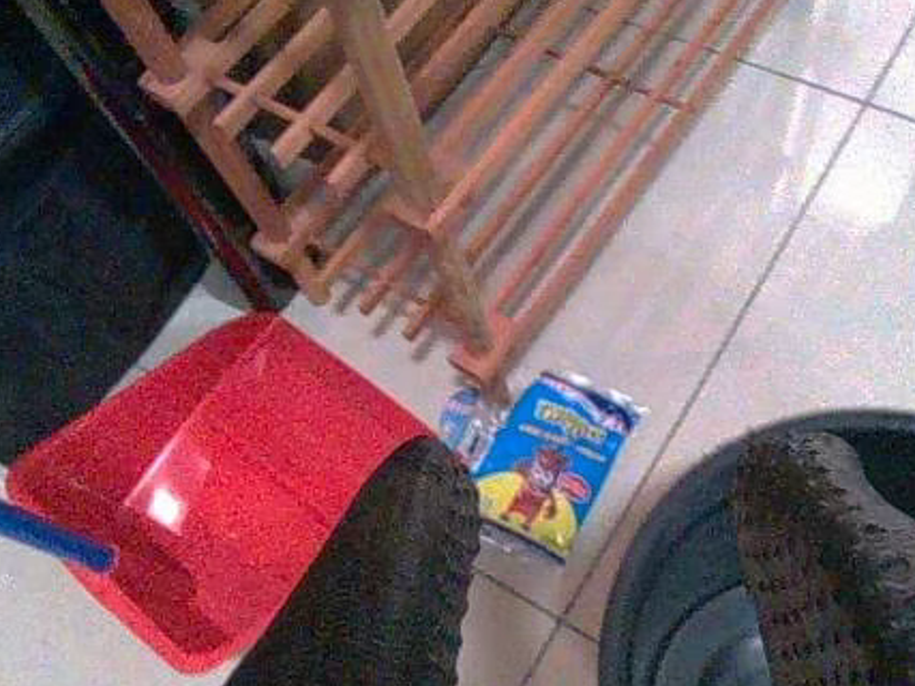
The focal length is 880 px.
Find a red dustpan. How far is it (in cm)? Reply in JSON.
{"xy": [211, 483], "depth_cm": 75.7}
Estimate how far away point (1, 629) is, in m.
0.74
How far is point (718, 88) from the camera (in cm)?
86.1
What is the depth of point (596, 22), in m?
0.55
